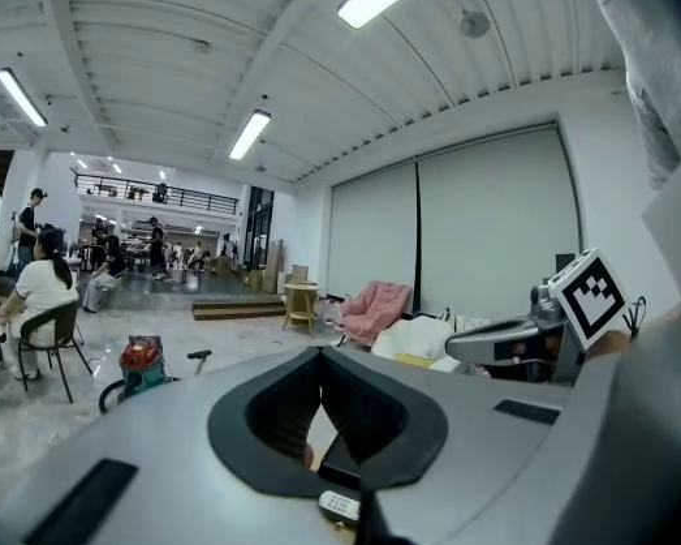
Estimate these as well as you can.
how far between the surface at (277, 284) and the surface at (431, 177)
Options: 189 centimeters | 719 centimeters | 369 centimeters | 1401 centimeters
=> 369 centimeters
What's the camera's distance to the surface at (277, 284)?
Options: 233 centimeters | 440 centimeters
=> 440 centimeters
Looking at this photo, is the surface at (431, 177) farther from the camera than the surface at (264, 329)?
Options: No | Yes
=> No
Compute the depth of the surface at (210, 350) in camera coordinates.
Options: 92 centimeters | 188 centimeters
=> 188 centimeters
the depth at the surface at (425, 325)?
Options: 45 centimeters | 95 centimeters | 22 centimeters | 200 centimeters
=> 200 centimeters
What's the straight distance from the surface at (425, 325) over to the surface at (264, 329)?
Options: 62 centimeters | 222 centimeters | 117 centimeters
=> 222 centimeters
